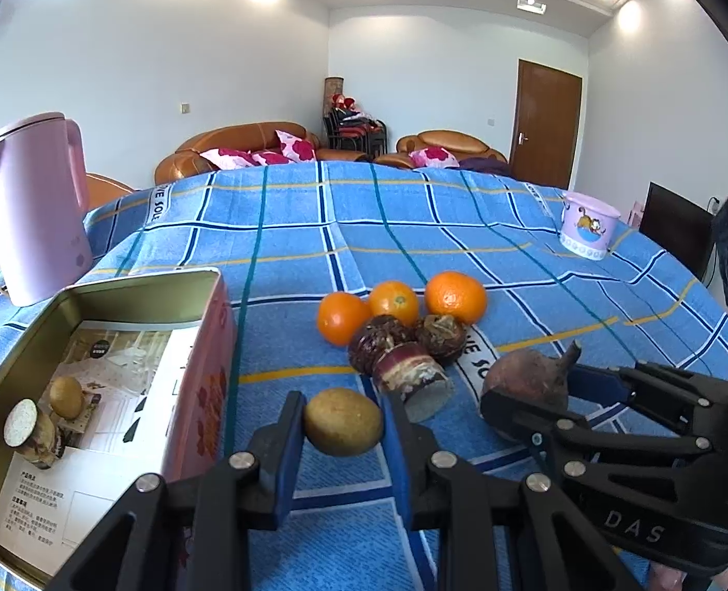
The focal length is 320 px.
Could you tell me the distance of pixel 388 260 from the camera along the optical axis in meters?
0.31

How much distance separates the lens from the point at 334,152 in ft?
10.74

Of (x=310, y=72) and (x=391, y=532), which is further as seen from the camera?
(x=310, y=72)

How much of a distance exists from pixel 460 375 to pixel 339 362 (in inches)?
2.94

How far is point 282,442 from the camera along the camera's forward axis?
8.1 centimetres

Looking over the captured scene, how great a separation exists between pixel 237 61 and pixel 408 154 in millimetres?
2132

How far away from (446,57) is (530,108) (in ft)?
4.16

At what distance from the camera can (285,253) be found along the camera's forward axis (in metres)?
0.32

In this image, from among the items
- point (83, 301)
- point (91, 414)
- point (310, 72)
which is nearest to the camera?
point (91, 414)

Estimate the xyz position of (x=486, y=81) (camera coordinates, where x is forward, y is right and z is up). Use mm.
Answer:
(3181, 1614, 2783)

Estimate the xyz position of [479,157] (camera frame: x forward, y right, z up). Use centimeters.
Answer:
(321.4, 132.8, 159.6)

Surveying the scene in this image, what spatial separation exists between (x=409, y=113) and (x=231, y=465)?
14.575 ft

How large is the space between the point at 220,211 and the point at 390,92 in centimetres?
424.6

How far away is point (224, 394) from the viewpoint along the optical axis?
0.512 feet

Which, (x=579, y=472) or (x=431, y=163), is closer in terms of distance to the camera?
(x=579, y=472)

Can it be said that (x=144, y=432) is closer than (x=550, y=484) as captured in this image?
No

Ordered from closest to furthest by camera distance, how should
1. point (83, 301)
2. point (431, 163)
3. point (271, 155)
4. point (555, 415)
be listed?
1. point (555, 415)
2. point (83, 301)
3. point (271, 155)
4. point (431, 163)

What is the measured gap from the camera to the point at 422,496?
6.6 centimetres

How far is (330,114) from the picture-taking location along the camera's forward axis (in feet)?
11.68

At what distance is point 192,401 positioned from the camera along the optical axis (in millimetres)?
111

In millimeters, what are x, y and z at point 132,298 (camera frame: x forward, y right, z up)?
(186, -168, 1)

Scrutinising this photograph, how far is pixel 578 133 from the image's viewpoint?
307.3 cm

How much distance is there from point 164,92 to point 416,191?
256.2 cm
